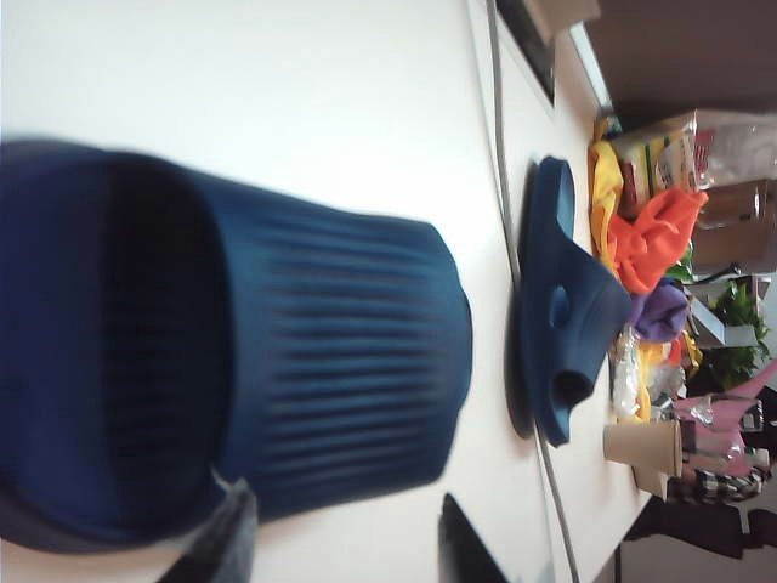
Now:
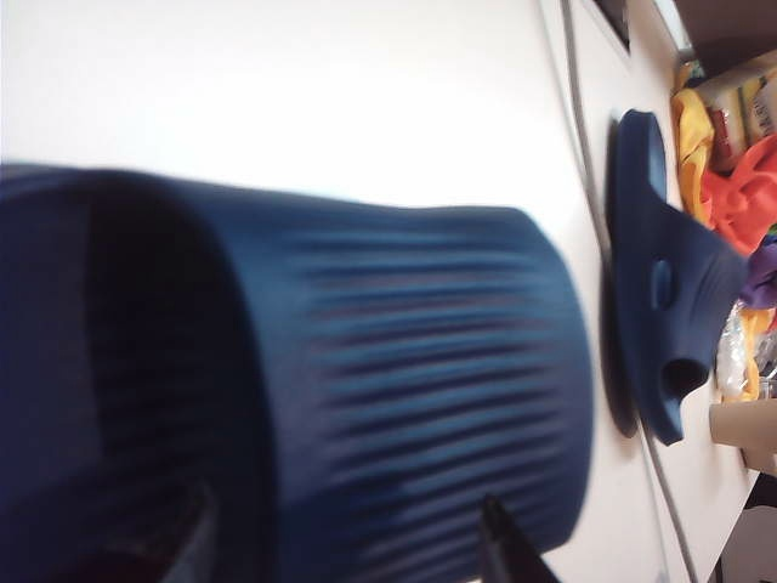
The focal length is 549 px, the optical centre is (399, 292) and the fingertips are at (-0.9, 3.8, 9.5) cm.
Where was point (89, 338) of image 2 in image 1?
[102, 277]
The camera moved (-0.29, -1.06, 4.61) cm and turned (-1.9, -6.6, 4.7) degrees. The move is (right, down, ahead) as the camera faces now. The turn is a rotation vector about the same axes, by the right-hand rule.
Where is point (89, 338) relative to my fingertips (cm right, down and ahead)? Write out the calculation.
In image 1: (102, 277)
Lens distortion: small
Corrected for the turn = (102, 277) rotated by (1.9, 6.6, -4.7) degrees = (178, 281)
Shift in x = 178 - 89 = 89 px
Pixels from centre = 178 - 399 = -221 px
Depth = (focal length * move right - pixels from centre * move ahead) / shift = (549 * (-0.29) - (-221) * 4.61) / 89 = (-159.21 - (-1018.81)) / 89 = 859.6 / 89 = 9.7 cm
Right of the camera = (x - centre x) * depth / focal length = (89 - 399) * 9.7 / 549 = -5.5 cm
Down from the camera = (y - centre y) * depth / focal length = (338 - 292) * 9.7 / 549 = 0.8 cm
Offset = (right, down, depth) - fingertips = (-5.5, 0.8, 9.7) - (-0.9, 3.8, 9.5) = (-4.6, -3.0, 0.2) cm
Between the fingers? no
